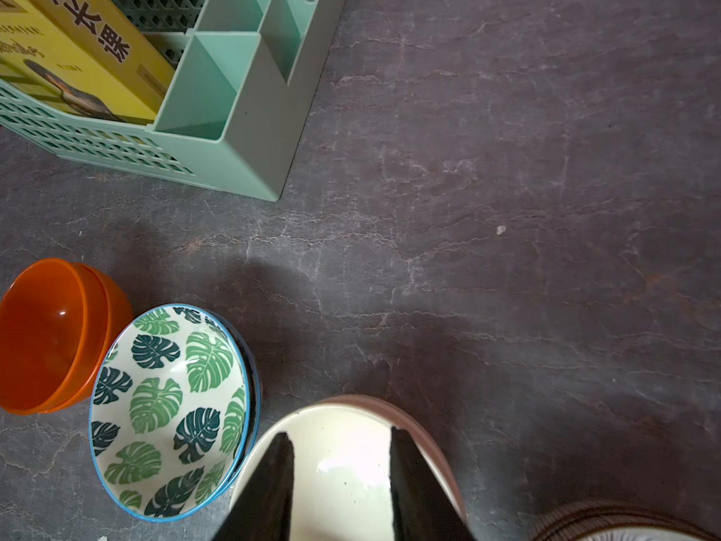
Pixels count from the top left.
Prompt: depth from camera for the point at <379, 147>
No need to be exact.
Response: 28 centimetres

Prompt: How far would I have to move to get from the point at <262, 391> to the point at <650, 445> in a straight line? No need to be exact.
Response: 26 centimetres

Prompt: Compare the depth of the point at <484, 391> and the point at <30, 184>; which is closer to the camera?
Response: The point at <484, 391>

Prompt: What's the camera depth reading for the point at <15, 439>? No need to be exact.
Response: 29 centimetres

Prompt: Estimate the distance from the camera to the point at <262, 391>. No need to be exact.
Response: 25 centimetres

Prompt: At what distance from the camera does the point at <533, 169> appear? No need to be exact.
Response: 25 centimetres

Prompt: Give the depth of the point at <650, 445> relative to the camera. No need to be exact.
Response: 20 centimetres

